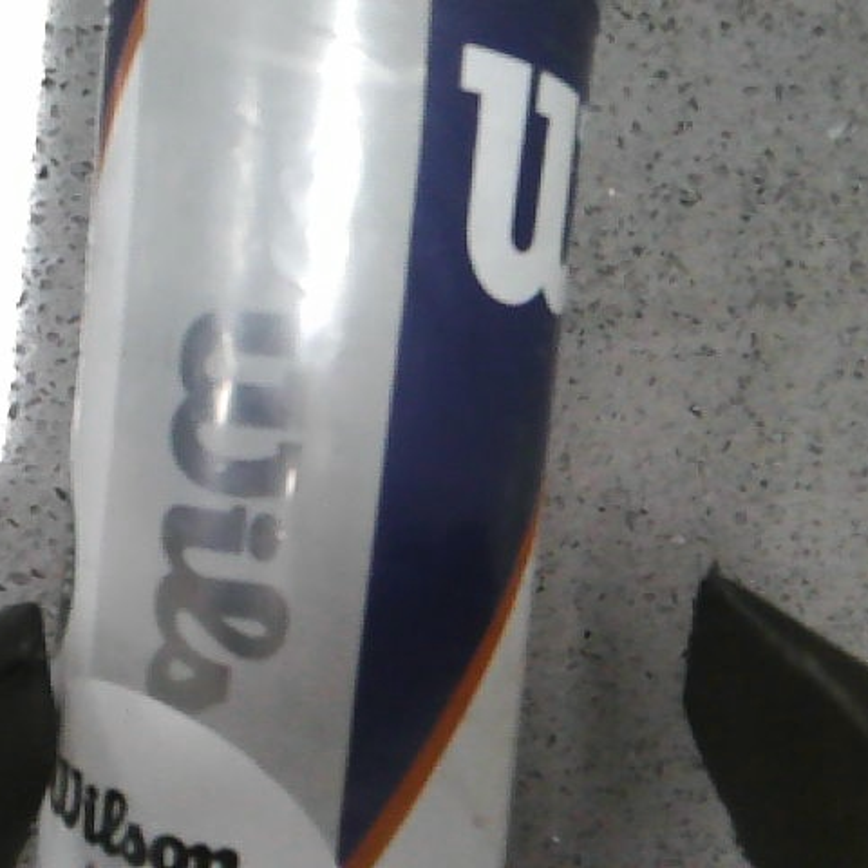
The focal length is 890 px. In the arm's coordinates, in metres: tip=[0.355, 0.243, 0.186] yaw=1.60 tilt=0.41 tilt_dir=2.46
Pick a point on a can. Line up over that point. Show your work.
Can: pixel (333, 194)
Where the gripper would land: (376, 657)
Offset right in the picture: about -0.011 m
Offset up in the picture: about 0.053 m
Picture right, in the arm's axes = (cos(yaw), sin(yaw)) = (cos(1.60), sin(1.60)) = (-0.029, 1.000)
Picture up, in the arm's axes = (-sin(yaw), cos(yaw)) = (-1.000, -0.029)
Move = offset right * picture right + offset up * picture up = -0.011 * (-0.029, 1.000) + 0.053 * (-1.000, -0.029) = (-0.053, -0.013) m
Goal = tip + move = (0.355, 0.243) + (-0.053, -0.013) = (0.302, 0.230) m
Distance to move = sqrt((-0.053)^2 + (-0.013)^2) = 0.055 m
Lined up before the move (within 0.02 m)? 0.055 >= 0.02, so no
